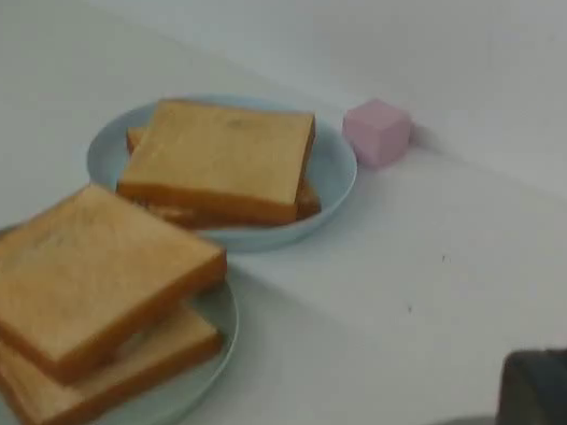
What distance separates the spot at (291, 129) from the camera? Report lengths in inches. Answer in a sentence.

It's roughly 26.4 in from the lens.

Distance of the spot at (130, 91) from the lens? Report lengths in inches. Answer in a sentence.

It's roughly 31.1 in from the lens.

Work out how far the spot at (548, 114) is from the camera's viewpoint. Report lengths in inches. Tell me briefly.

Roughly 25.9 in.

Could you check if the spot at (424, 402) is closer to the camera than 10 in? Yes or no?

No.

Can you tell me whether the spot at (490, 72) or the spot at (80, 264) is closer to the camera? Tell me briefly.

The spot at (80, 264), by the look of it.

